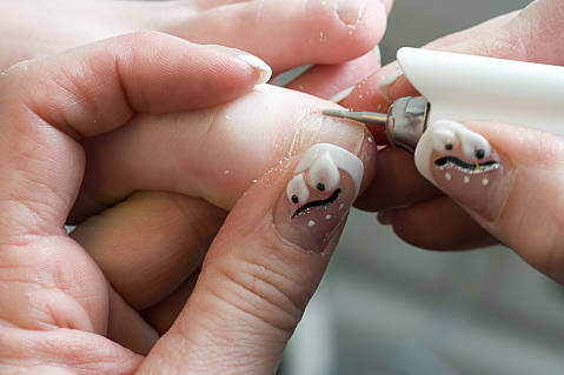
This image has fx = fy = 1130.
Question: I'd like the distance from the camera to the metal drill bit at (358, 115).
Answer: The estimated depth of the metal drill bit at (358, 115) from the camera is 8.3 inches.

